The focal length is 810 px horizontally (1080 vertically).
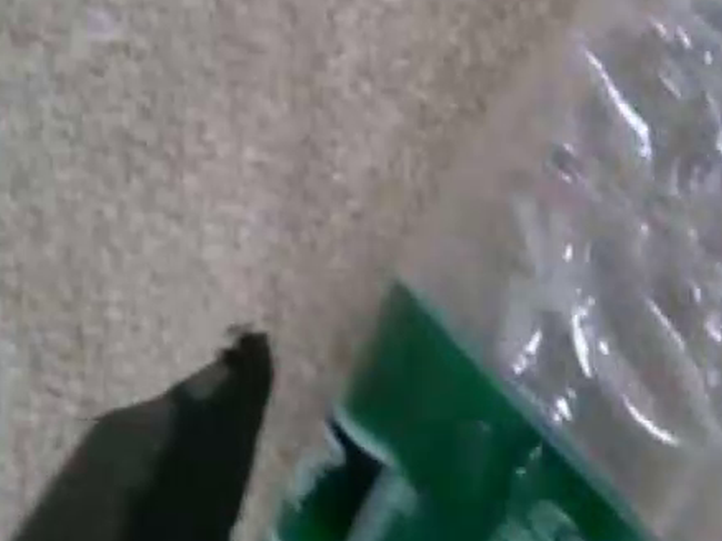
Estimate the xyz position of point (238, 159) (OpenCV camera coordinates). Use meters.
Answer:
(-0.023, -0.016, 0.166)

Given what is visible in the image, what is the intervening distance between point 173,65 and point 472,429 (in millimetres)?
87

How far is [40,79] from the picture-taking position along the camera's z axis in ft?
0.56

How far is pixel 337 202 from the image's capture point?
0.16 m

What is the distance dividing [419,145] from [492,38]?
0.02m

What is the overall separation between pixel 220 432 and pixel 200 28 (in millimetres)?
74

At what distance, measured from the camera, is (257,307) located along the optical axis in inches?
6.60

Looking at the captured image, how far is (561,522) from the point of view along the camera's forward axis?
0.11 meters

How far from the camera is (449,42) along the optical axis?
0.16 meters

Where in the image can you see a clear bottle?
(615, 284)

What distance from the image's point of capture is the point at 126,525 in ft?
0.29

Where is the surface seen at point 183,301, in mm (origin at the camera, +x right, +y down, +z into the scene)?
(-35, 5, 171)

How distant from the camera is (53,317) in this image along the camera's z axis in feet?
0.58

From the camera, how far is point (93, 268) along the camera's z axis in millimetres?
173

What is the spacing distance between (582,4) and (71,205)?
4.13 inches
